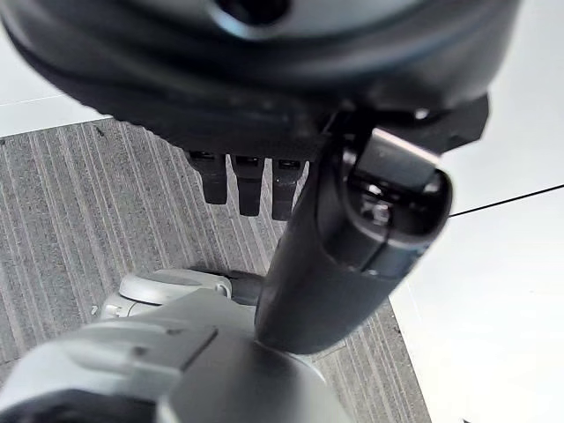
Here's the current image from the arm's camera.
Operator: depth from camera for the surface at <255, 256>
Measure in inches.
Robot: 25.2 in
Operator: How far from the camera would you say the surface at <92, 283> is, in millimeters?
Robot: 538 mm
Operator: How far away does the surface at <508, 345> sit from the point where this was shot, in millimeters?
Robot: 440 mm
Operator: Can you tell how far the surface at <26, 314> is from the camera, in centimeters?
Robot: 50.2 cm
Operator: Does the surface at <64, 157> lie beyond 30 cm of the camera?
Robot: Yes
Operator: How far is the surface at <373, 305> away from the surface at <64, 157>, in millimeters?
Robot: 710 mm
